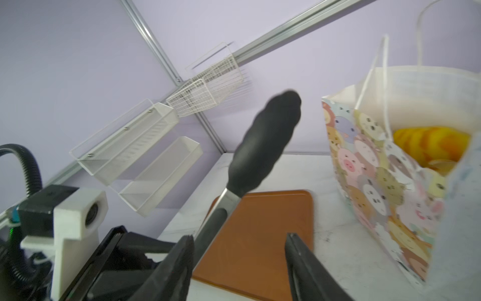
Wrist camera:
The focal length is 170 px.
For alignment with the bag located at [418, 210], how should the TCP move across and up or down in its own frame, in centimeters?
right by 19.8 cm and down by 5.4 cm

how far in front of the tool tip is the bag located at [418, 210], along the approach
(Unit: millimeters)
69 mm

